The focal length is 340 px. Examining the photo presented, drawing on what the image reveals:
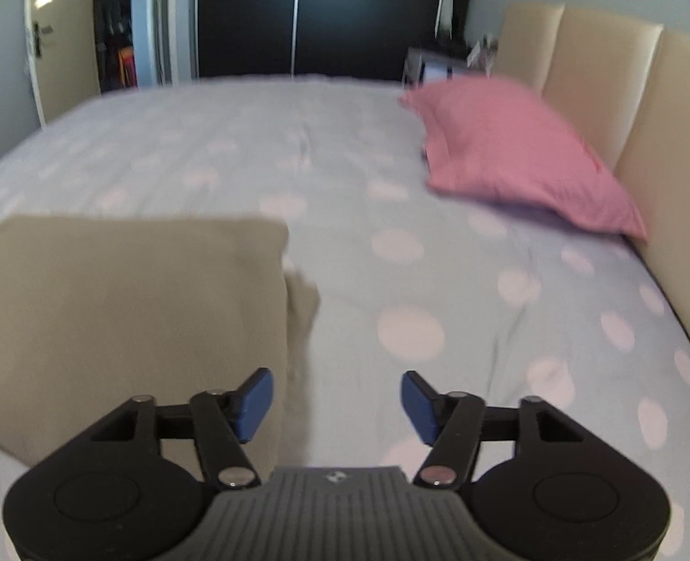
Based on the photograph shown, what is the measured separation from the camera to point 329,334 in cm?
33.7

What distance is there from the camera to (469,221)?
1.704ft

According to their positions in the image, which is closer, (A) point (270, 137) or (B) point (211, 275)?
(B) point (211, 275)

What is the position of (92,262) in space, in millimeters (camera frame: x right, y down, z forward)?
(-233, -19, 254)

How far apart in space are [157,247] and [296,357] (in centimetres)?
16.6

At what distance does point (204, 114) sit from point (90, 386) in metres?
0.873

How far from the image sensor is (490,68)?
1.210 metres

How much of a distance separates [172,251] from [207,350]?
0.366 feet

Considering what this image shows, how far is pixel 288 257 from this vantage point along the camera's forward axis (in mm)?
415

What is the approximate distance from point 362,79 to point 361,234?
75.91 inches

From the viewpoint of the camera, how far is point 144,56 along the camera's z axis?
98.57 inches

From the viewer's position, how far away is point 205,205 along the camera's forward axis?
48.9cm

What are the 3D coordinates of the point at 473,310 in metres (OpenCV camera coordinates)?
(0.149, 0.034, 0.377)

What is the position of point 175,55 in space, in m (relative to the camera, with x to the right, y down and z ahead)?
(-1.142, -1.552, 1.746)

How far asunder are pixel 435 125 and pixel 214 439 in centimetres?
86.4

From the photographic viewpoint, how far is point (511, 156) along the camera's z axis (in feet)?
1.776

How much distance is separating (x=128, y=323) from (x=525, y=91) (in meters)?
0.987

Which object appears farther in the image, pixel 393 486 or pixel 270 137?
pixel 270 137

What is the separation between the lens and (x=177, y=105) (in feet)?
3.057

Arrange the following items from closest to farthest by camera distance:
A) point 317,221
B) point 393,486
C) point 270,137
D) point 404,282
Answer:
point 393,486
point 404,282
point 317,221
point 270,137

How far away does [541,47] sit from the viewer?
0.798m

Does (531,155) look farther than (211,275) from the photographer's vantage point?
Yes

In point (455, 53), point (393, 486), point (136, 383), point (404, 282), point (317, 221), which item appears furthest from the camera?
point (455, 53)
